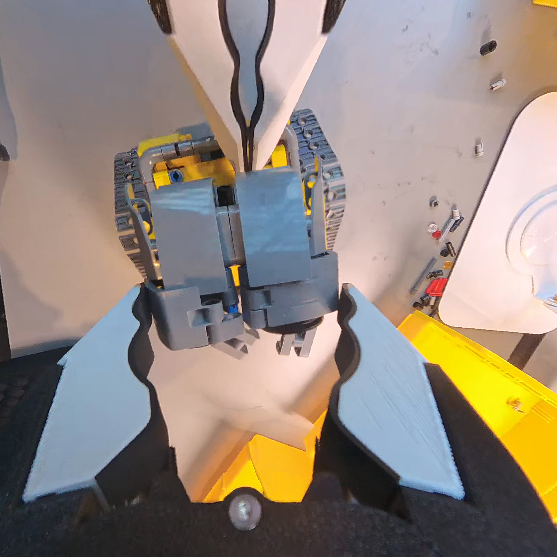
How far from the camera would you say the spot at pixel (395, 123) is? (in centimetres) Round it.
Roughly 30 centimetres.

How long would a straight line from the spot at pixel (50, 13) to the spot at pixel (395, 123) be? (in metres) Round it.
About 0.28 metres.

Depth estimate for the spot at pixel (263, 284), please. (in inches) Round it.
About 5 inches.

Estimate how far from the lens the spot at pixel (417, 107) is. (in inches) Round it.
It's about 12 inches away.

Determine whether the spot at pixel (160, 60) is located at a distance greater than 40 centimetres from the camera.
no

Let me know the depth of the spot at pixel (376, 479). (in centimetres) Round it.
Estimated at 6 centimetres.

